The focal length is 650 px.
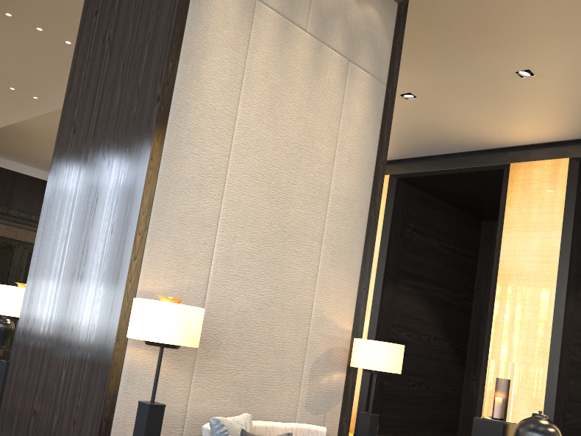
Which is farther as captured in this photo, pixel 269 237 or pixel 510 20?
pixel 510 20

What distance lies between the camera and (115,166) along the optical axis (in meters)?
3.98

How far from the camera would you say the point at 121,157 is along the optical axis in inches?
156

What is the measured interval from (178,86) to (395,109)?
5026 millimetres

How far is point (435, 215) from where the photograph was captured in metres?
11.4

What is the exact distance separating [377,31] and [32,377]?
3.59m

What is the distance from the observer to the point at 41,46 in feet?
25.8

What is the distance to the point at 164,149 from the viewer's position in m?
3.84

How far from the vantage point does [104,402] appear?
3.47 m

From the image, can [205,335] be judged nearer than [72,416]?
No

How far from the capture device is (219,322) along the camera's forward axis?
406 cm

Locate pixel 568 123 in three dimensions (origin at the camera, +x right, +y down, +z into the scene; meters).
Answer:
(3.43, -1.17, 8.00)

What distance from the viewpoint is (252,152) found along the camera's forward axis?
4308mm

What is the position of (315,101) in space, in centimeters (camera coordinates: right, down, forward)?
(18, -83, 474)

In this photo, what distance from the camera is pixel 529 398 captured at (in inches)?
318

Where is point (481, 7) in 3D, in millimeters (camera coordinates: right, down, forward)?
(1697, -1862, 5881)

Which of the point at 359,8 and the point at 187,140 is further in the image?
the point at 359,8

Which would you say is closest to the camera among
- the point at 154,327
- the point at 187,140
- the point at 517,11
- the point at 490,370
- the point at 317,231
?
the point at 154,327

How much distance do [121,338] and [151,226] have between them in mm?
653

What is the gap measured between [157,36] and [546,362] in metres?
6.42

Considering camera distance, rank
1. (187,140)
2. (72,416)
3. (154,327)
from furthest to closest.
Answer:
(187,140) > (72,416) > (154,327)

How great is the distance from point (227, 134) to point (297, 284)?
1153 millimetres

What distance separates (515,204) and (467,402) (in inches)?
181
